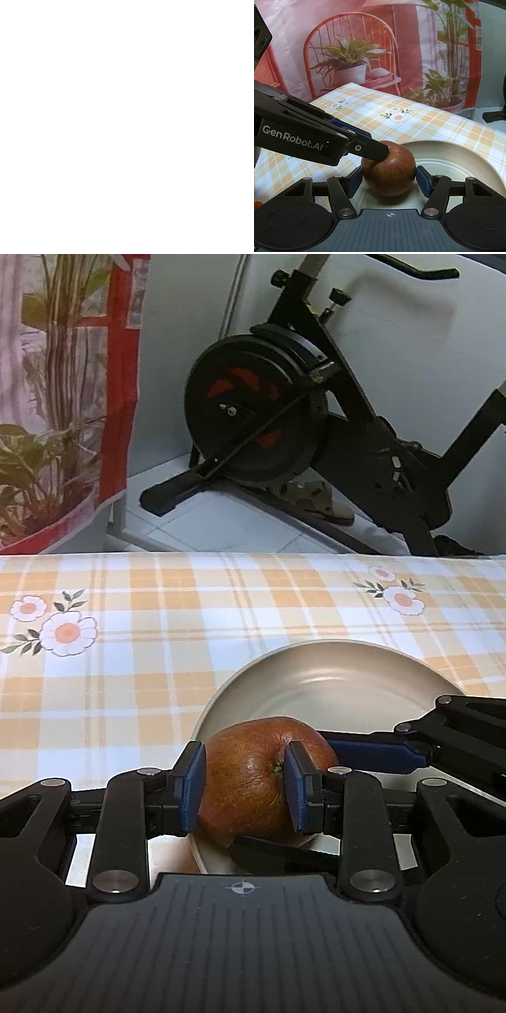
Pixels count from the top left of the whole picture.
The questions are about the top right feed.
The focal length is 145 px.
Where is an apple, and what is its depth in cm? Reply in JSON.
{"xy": [388, 170], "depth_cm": 12.4}
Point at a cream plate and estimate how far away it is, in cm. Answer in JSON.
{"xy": [463, 160], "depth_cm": 17.5}
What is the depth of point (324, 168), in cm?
22.4
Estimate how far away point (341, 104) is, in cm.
40.6
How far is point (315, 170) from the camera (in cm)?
22.3
